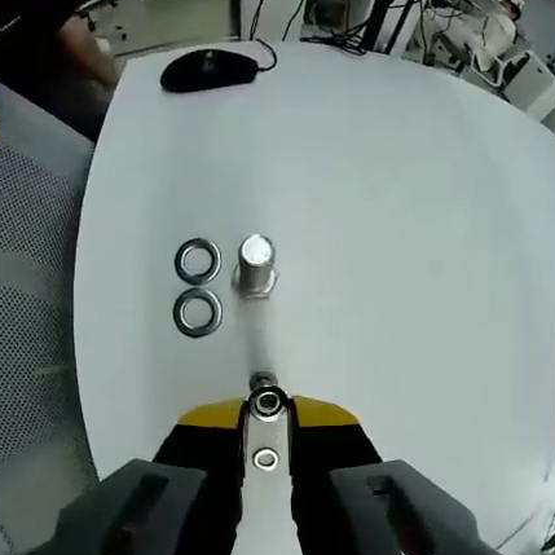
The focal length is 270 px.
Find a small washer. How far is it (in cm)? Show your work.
Location: (194, 245)
Edges: (197, 238), (197, 285)
Apparent size = 285 − 238 = 47 px
Real size ≈ 3.6 cm
Depth = focal length × real size / apparent size = 270 × 3.6 / 47 = 20.7 cm
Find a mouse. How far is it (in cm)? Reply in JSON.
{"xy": [211, 67], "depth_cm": 23.2}
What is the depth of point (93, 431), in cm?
17.0
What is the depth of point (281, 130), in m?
0.236
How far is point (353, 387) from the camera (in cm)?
18.5
